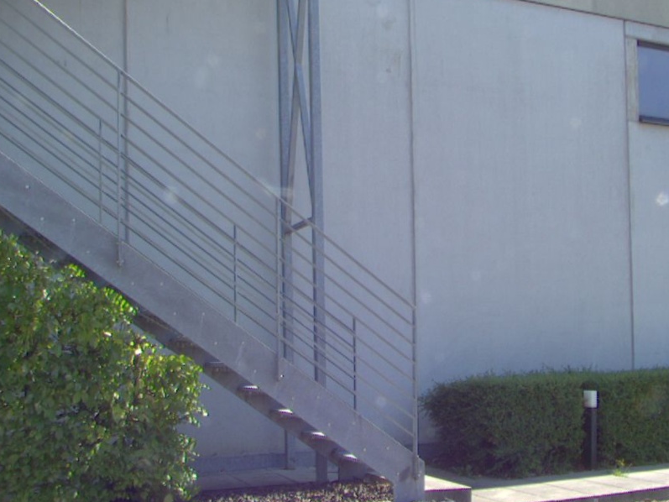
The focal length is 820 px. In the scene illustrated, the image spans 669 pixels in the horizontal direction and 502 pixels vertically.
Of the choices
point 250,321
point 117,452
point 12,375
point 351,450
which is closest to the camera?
point 12,375

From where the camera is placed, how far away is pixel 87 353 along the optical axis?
5.01 meters

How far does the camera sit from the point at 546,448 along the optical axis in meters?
7.38

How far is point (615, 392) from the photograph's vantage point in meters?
7.73

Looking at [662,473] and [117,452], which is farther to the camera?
[662,473]

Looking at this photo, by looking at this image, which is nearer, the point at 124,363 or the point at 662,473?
the point at 124,363

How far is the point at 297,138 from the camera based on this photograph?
770 centimetres

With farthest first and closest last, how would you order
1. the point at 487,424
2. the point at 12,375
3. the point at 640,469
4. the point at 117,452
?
the point at 640,469 → the point at 487,424 → the point at 117,452 → the point at 12,375

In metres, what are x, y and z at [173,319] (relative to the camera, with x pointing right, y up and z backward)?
(-1.01, -0.42, -5.18)

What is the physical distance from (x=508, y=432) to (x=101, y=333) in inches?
153

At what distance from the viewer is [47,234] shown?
4958mm

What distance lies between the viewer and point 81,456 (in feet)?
16.0

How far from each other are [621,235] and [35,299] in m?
6.92

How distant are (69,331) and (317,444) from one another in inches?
92.4

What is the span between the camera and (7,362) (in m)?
4.74

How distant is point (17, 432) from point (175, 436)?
100 cm

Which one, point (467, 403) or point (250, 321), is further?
point (467, 403)

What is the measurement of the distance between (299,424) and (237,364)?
100 cm

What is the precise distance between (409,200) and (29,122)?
384 cm

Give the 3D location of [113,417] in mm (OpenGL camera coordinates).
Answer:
(-1333, -972, -4958)

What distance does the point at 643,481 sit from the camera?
719cm

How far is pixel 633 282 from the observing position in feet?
31.3

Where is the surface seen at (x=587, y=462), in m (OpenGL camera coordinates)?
(2.44, -1.96, -7.74)
